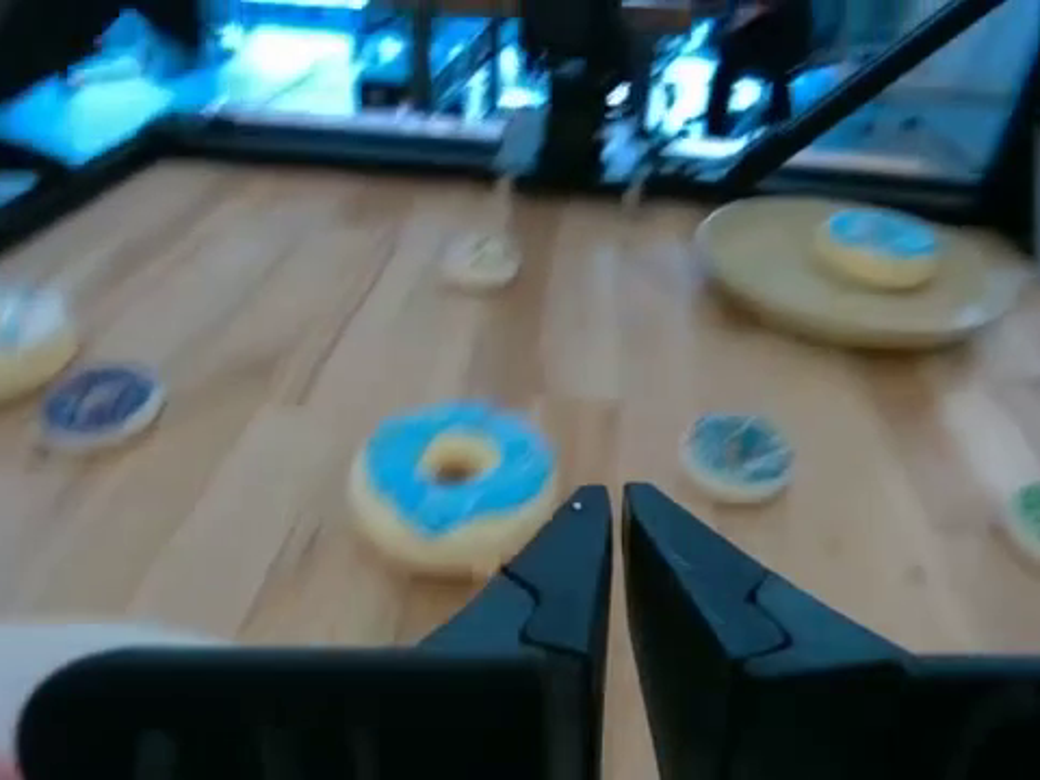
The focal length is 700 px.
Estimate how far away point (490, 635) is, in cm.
6.1
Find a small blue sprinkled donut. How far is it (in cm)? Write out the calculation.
Location: (737, 453)
Opposite edges: (683, 458), (791, 458)
Size in pixels = 791 - 683 = 108 px
Physical size ≈ 4.9 cm
Depth = focal length * physical size / size in pixels = 700 * 4.9 / 108 = 31.8 cm
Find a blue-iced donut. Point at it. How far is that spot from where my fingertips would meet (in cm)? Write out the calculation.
Where the fingertips would meet: pixel (622, 520), depth ≈ 11.0 cm
Blue-iced donut: pixel (453, 475), depth ≈ 28.8 cm
Forward = object depth - fingertip depth = 28.8 - 11.0 = 17.8 cm
Right of the fingertips ≈ -5.3 cm
Down from the fingertips ≈ 1.3 cm
Distance = sqrt(forward^2 + right^2 + down^2) = sqrt(17.8^2 + (-5.3)^2 + 1.3^2) = 18.6 cm
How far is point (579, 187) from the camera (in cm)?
59.6
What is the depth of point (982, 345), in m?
0.435
